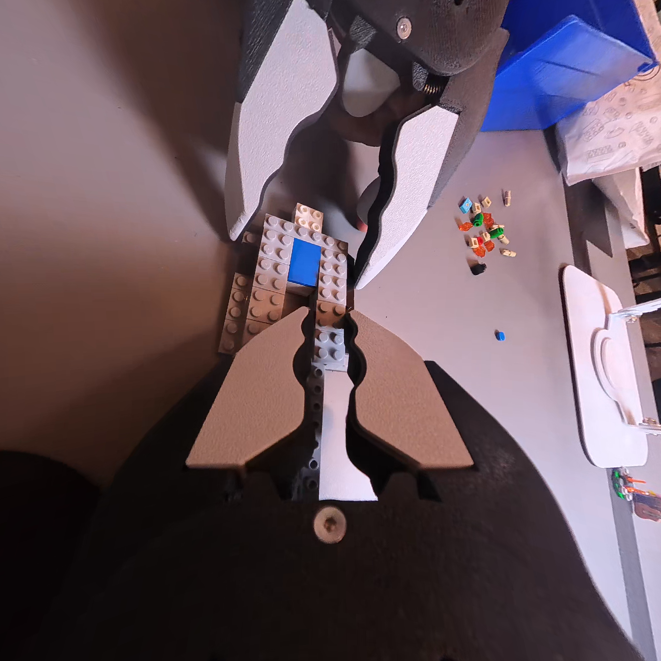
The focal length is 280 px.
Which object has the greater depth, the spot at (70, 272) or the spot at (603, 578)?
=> the spot at (603, 578)
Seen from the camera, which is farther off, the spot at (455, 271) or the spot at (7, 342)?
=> the spot at (455, 271)
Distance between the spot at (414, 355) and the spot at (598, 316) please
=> 39.7 cm
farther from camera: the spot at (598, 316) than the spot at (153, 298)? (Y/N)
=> Y
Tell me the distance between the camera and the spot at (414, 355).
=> 9.7 cm
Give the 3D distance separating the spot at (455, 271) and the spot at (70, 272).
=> 24.4 cm
